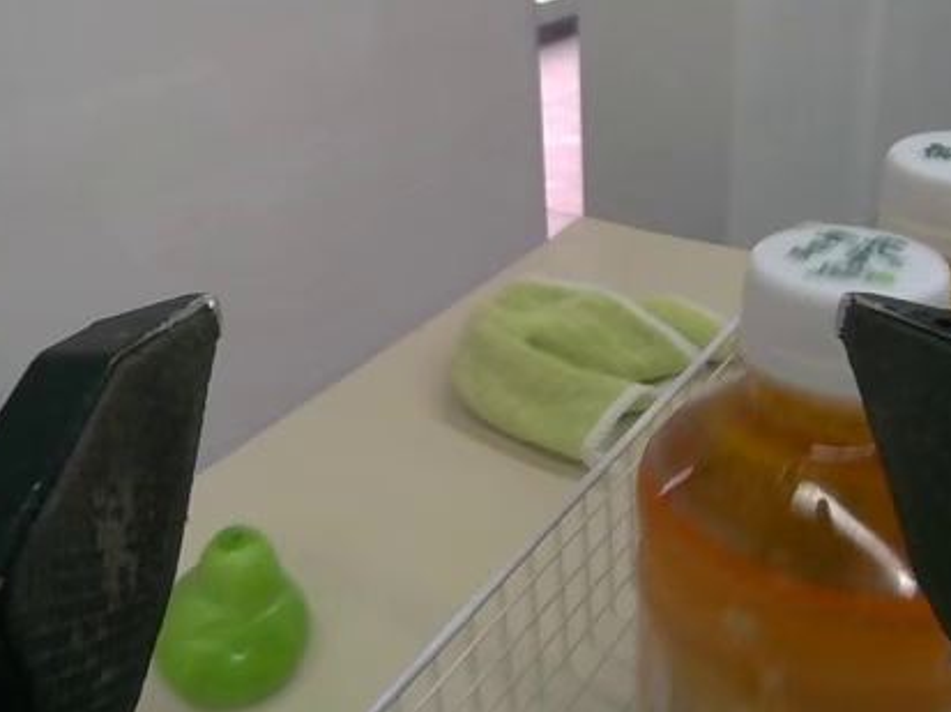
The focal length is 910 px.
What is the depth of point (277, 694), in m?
0.424
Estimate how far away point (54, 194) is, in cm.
65.0
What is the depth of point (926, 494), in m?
0.085
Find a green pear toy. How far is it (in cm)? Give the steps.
Pixel: (233, 637)
Endpoints: (182, 694), (283, 568)
Size in pixels = √((283 − 182)² + (694 − 568)²) = 161 px
Real size ≈ 7.6 cm
Depth = focal length × real size ÷ size in pixels = 910 × 7.6 ÷ 161 = 43.0 cm
